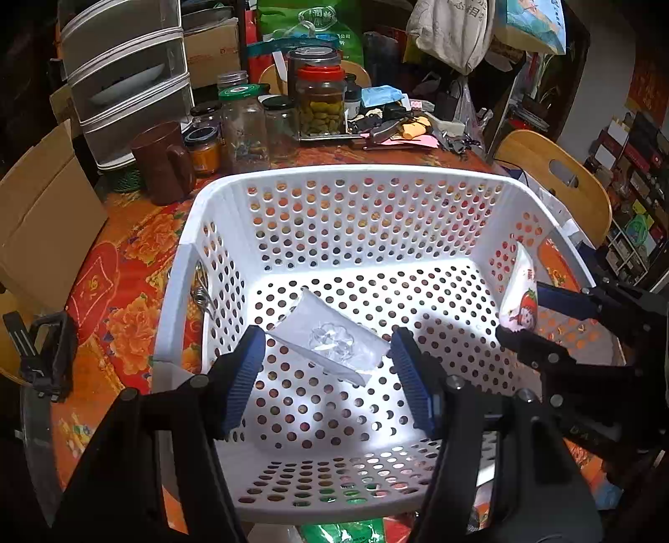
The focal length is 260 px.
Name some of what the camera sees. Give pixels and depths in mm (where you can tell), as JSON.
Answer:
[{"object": "clear plastic packet", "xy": [330, 341]}, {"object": "brown mug", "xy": [163, 161], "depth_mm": 294}, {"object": "green packet", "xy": [343, 533]}, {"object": "white perforated basket", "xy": [356, 176], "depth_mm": 194}, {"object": "wooden chair", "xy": [560, 176]}, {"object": "cardboard box", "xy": [42, 217]}]

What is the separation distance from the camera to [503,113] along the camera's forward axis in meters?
1.48

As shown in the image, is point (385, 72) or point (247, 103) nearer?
point (247, 103)

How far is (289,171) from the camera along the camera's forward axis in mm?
185

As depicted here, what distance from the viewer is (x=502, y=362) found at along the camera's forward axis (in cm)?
20.4

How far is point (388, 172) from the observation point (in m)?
0.19

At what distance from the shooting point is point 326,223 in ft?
0.74

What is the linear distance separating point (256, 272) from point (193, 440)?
8.30 inches

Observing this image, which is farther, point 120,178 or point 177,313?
point 120,178

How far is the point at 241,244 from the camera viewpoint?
21.6cm

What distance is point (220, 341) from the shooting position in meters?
0.17

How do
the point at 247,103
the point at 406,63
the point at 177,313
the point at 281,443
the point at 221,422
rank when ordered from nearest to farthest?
the point at 221,422
the point at 177,313
the point at 281,443
the point at 247,103
the point at 406,63

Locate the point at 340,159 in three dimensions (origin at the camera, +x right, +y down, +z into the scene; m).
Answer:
(0.023, -0.186, 0.426)

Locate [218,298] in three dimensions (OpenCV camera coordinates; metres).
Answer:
(-0.079, 0.023, 0.175)

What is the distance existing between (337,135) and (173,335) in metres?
0.45

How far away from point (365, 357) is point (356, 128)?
452 millimetres

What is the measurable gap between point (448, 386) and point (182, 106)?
52.5 cm

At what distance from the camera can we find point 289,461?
0.499 ft
